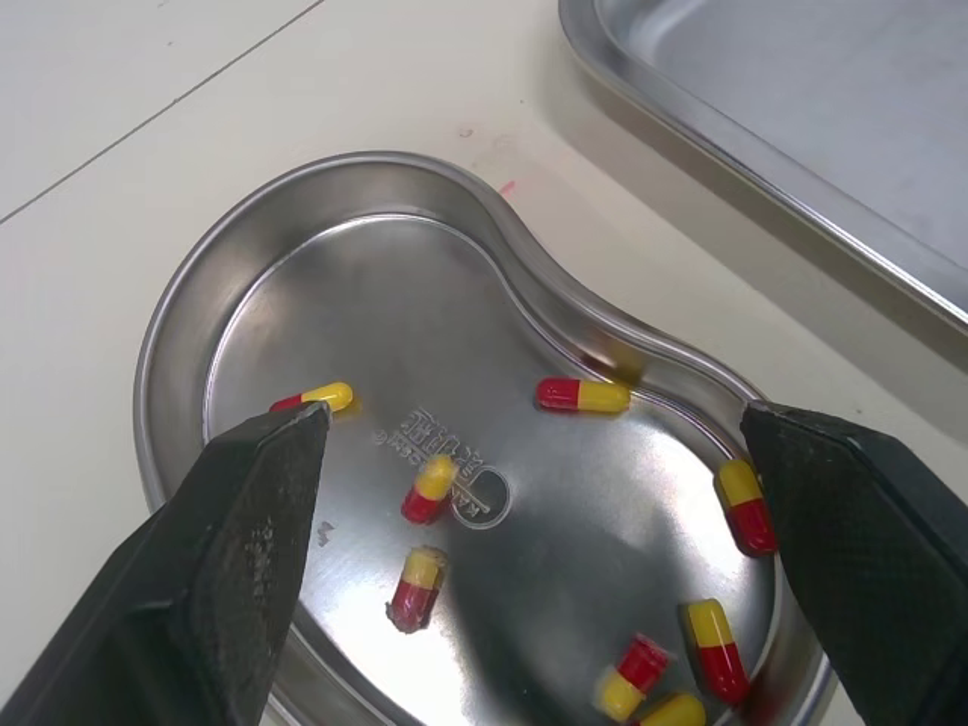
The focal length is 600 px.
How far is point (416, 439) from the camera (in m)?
0.16
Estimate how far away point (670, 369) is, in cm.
13.3
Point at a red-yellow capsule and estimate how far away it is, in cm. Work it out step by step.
Location: (409, 611)
Edge pixels: (401, 631), (430, 547)
Size in the image = sqrt((430 - 401)^2 + (631 - 547)^2) = 89 px
Real size ≈ 2.0 cm
Distance from the camera = focal length * real size / size in the image = 600 * 2.0 / 89 = 13.5 cm
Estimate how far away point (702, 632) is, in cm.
12.1
